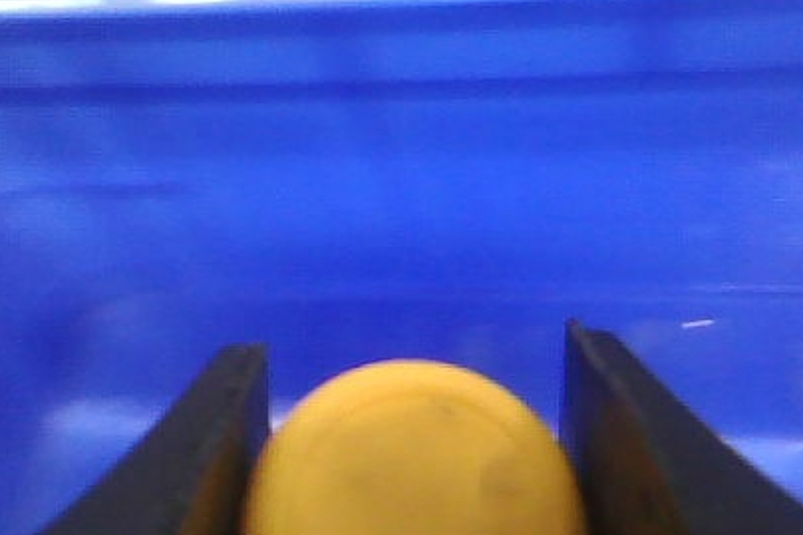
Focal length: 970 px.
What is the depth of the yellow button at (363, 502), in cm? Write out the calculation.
True size ≈ 3.2 cm
Opposite edges: (247, 502), (579, 502)
Size in the image = 579 - 247 = 332 px
Depth = focal length · true size / size in the image = 970 · 3.2 / 332 = 9.3 cm
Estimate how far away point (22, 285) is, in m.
0.303
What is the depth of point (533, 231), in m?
0.260
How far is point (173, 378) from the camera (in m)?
0.326
